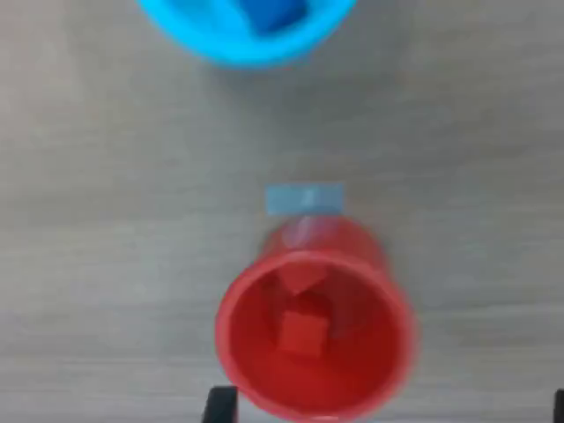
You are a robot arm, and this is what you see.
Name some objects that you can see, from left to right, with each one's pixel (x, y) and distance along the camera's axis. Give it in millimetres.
- red cube: [306, 322], 315 mm
- blue tape: [311, 198], 312 mm
- red cup: [317, 328], 315 mm
- blue cup: [334, 20], 205 mm

